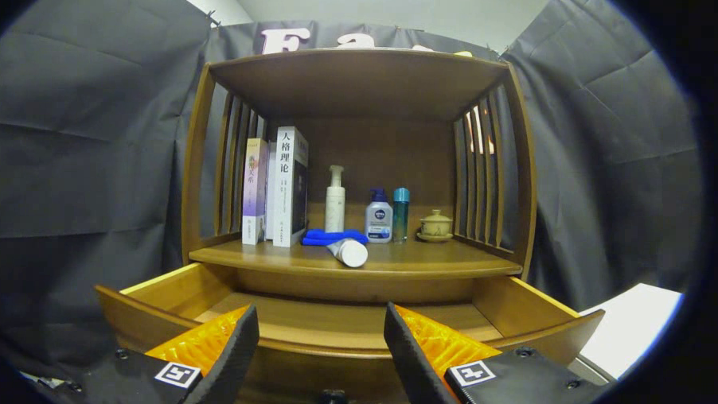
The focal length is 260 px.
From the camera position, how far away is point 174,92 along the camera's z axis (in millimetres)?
850

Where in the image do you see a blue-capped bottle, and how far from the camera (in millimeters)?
(377, 217), 579 millimeters

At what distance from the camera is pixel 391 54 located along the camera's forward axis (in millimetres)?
381

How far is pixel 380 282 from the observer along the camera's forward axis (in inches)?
18.32

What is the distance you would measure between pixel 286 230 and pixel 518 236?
415mm

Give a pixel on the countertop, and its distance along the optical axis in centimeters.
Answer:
(401,257), 43.4 centimeters

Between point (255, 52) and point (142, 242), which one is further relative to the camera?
point (255, 52)

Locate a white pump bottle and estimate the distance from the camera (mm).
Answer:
(335,201), 584 mm

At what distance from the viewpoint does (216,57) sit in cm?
106.3

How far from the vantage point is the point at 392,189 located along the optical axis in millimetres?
699

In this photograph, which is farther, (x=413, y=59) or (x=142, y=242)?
(x=142, y=242)

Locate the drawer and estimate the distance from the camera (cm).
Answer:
(319, 324), 37.4 cm

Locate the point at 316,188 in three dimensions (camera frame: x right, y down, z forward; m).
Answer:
(-0.114, -0.044, 0.697)

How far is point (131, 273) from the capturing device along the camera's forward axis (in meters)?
0.588

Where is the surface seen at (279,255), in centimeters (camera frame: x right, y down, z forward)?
(-12.8, 10.1, 40.3)

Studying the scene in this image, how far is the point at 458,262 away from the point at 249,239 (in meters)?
0.385

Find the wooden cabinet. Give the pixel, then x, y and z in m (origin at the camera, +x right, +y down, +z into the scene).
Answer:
(359, 149), at (0.003, -0.165, 0.709)

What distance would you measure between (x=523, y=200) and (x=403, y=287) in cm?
28.0

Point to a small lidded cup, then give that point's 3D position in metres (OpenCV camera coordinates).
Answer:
(436,226), at (0.183, 0.064, 0.590)

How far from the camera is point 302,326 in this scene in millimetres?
360

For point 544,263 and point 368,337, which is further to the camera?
point 544,263

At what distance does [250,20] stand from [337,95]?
2.135 metres

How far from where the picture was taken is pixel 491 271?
1.125 feet
